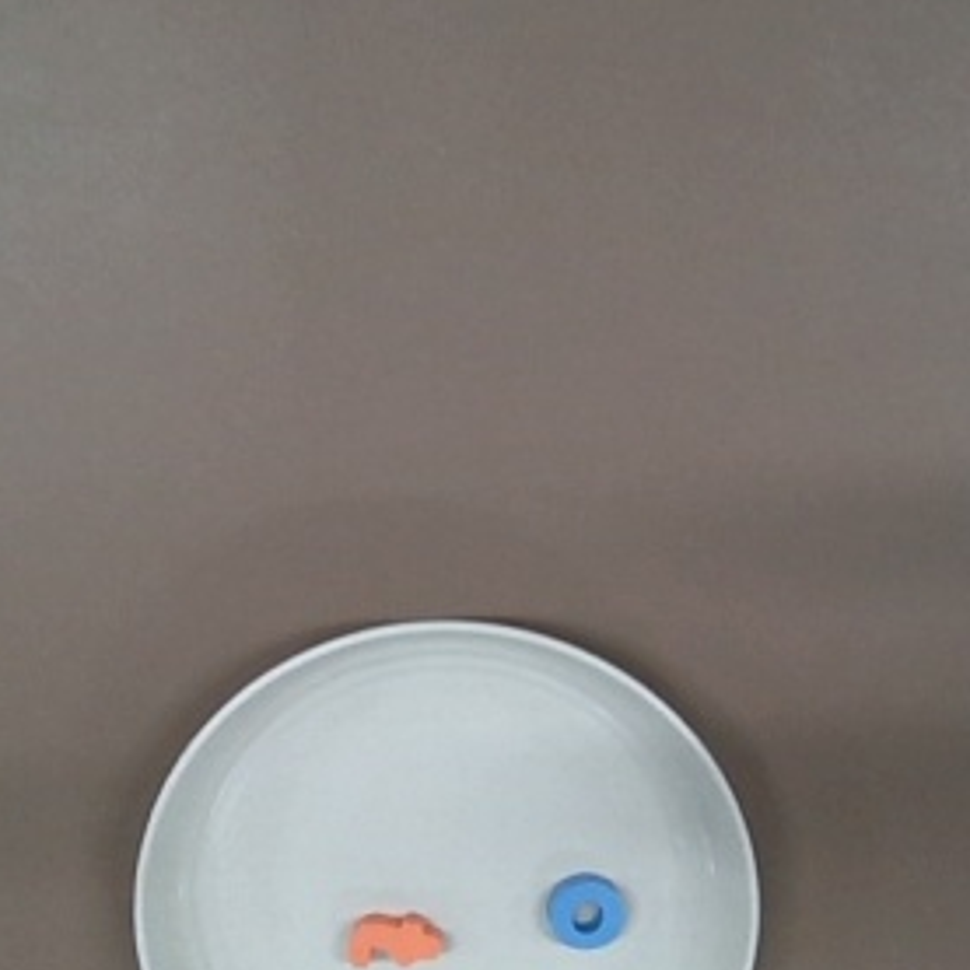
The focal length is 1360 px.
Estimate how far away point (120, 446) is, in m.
0.424
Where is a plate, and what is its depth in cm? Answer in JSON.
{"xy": [439, 772], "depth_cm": 44.1}
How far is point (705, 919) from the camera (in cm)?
44.4
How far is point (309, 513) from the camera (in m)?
0.428
